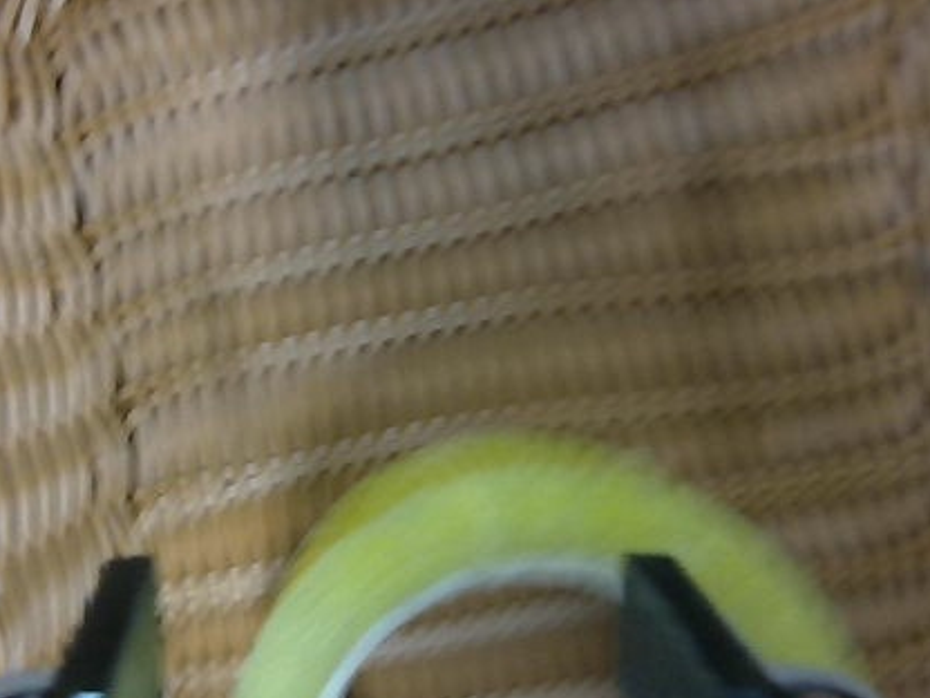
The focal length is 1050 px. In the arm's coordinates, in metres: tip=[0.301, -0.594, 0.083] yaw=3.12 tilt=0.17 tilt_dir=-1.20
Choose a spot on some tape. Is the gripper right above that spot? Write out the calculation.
Tape: at (477, 513)
Going straight down, the gripper lands at: (391, 595)
Error right in the image ≈ 0.014 m
Error up in the image ≈ 0.013 m
Image right, in the arm's axes = (cos(yaw), sin(yaw)) = (cos(3.12), sin(3.12)) = (-1.000, 0.022)
Image up, in the arm's axes = (-sin(yaw), cos(yaw)) = (-0.022, -1.000)
Move = error right · image right + error up · image up = 0.014 · (-1.000, 0.022) + 0.013 · (-0.022, -1.000) = (-0.014, -0.013) m
Target = tip + move = (0.301, -0.594) + (-0.014, -0.013) = (0.287, -0.607) m
Distance to move = √((-0.014)² + (-0.013)²) = 0.019 m
Lined up (within 0.02 m)? 0.019 < 0.02, so yes
